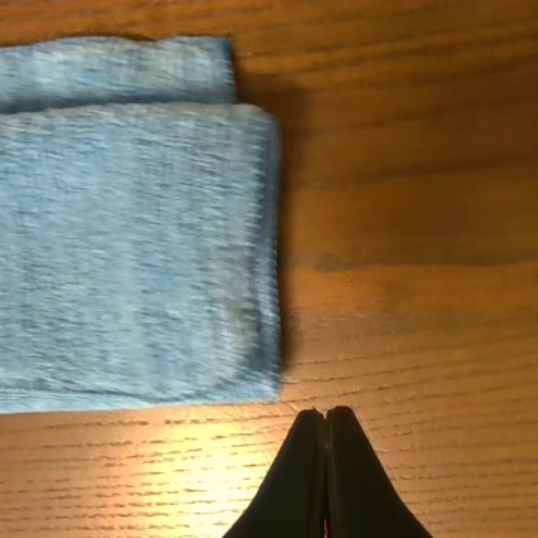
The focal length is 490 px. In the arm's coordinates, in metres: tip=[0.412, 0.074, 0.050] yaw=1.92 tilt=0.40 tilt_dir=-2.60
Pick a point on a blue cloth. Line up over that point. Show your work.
Blue cloth: at (62, 195)
Where the gripper would land: (334, 369)
Gap right in the image ~ -0.086 m
Gap up in the image ~ 0.055 m
Image right, in the arm's axes = (cos(yaw), sin(yaw)) = (cos(1.92), sin(1.92)) = (-0.342, 0.940)
Image up, in the arm's axes = (-sin(yaw), cos(yaw)) = (-0.940, -0.342)
Move = gap right * image right + gap up * image up = -0.086 * (-0.342, 0.940) + 0.055 * (-0.940, -0.342) = (-0.022, -0.100) m
Goal = tip + move = (0.412, 0.074) + (-0.022, -0.100) = (0.390, -0.026) m
Length of the move = sqrt((-0.022)**2 + (-0.100)**2) = 0.102 m
Already lined up (within 0.02 m)? 0.102 >= 0.02, so no
